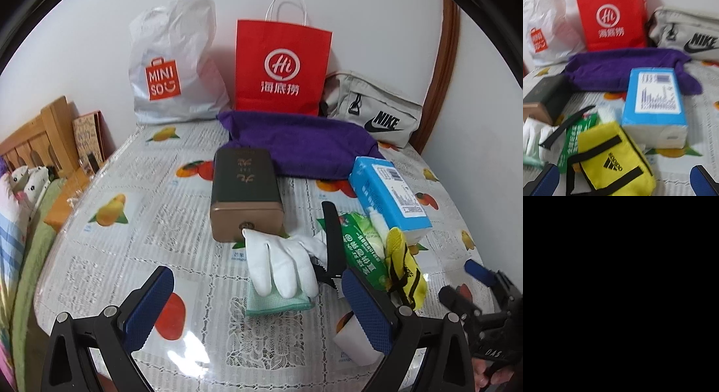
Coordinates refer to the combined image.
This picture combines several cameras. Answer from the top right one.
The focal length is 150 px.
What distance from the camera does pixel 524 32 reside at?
71.8cm

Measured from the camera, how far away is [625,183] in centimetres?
15.4

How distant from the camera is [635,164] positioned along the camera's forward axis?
0.17 m

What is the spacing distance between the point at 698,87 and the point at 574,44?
1.550 ft

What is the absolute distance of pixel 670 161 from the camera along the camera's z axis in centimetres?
19.8

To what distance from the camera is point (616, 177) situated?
157 millimetres

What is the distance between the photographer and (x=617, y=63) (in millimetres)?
484

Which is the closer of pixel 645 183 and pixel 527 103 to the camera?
pixel 645 183

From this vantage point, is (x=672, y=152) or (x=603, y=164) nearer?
(x=603, y=164)

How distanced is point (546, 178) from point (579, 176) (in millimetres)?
87

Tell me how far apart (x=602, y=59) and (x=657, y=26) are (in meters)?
0.23

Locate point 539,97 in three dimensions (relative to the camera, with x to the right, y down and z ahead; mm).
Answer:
(-163, -6, 277)

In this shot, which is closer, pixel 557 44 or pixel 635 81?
pixel 635 81

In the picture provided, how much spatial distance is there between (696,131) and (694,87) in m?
0.12

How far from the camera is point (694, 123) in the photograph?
0.25 m

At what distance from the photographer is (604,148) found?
17.3cm

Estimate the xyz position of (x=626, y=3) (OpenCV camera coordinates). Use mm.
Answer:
(15, -318, 444)

